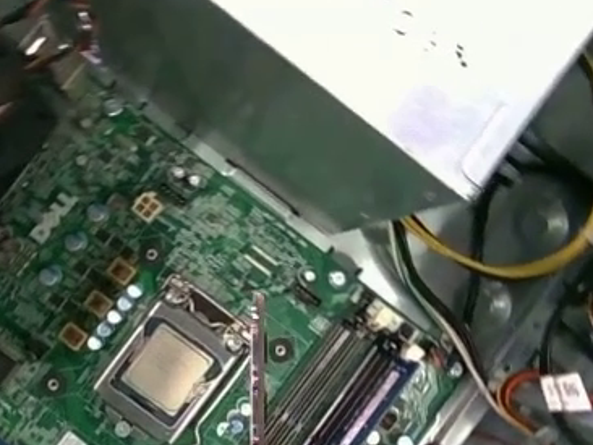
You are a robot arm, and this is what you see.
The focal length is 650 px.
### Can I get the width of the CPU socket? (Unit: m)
0.050 m

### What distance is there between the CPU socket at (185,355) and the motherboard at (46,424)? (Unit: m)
0.072 m

